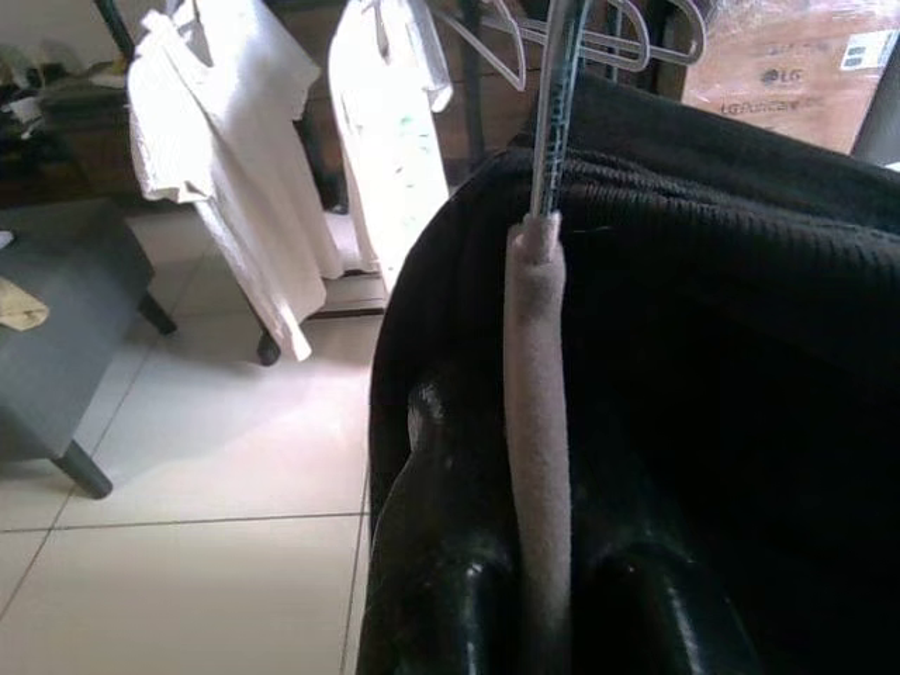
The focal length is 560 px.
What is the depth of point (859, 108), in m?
1.141
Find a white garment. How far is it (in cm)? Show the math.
Position in the image: (217, 146)
Edge pixels: (179, 35), (279, 347)
Size in the image = √((279 − 179)² + (347 − 35)²) = 328 px
Physical size ≈ 50.7 cm
Distance = focal length × physical size ÷ size in the image = 560 × 50.7 ÷ 328 = 86.6 cm
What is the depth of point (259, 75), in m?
0.908
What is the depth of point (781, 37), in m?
1.057
